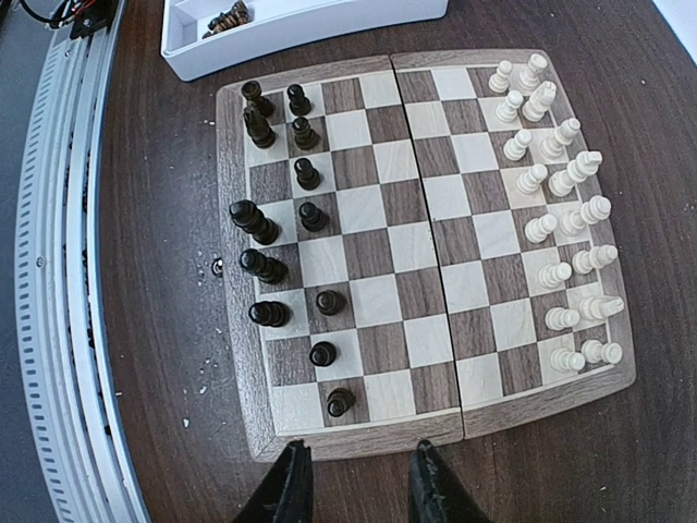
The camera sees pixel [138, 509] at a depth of 9in.
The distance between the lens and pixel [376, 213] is 10in.
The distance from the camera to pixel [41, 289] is 11in.
